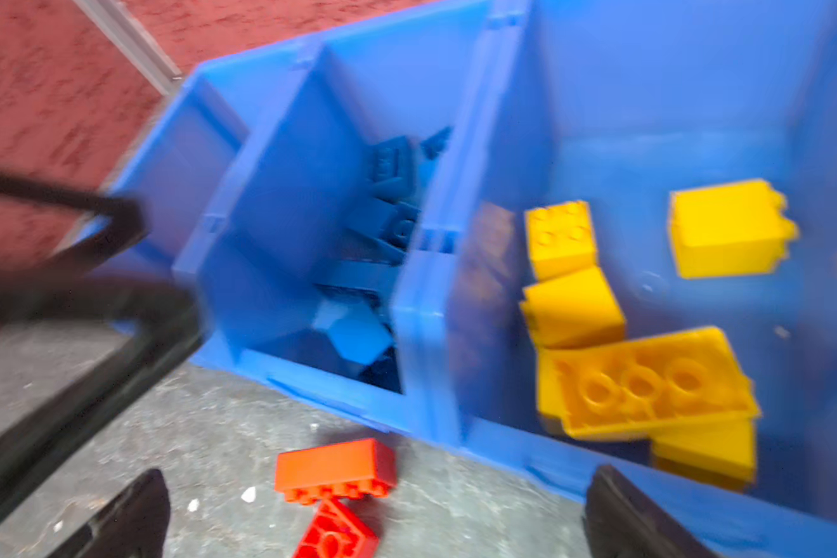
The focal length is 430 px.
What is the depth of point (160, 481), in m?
0.094
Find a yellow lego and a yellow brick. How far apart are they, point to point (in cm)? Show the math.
Yellow lego: pixel (730, 229), depth ≈ 20.6 cm
Yellow brick: pixel (570, 306), depth ≈ 21.9 cm
Difference across the image ≈ 8.0 cm
Depth difference = 21.9 - 20.6 = 1.3 cm
Distance = √(difference across the image² + depth difference²) = √(8.0² + 1.3²) = 8.1 cm
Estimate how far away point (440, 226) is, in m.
0.184
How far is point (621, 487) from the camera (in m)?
0.085
